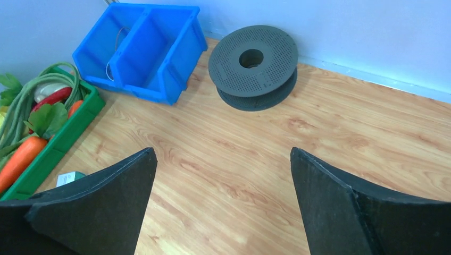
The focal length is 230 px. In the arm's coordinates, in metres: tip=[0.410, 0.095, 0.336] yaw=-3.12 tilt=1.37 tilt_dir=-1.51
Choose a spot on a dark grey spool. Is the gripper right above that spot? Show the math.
Dark grey spool: pixel (252, 61)
Where the gripper would land: (261, 214)
Gap right in the image ≈ 0.012 m (as if seen from straight overhead; perspective puts the point's pixel left of the landing spot)
Gap up in the image ≈ 0.325 m
Image right, in the arm's axes = (cos(yaw), sin(yaw)) = (cos(-3.12), sin(-3.12)) = (-1.000, -0.022)
Image up, in the arm's axes = (-sin(yaw), cos(yaw)) = (0.022, -1.000)
Move = gap right · image right + gap up · image up = 0.012 · (-1.000, -0.022) + 0.325 · (0.022, -1.000) = (-0.005, -0.325) m
Goal = tip + move = (0.410, 0.095) + (-0.005, -0.325) = (0.405, -0.230) m
Distance to move = √((-0.005)² + (-0.325)²) = 0.325 m
Lined up (within 0.02 m)? 0.325 ≥ 0.02, so no
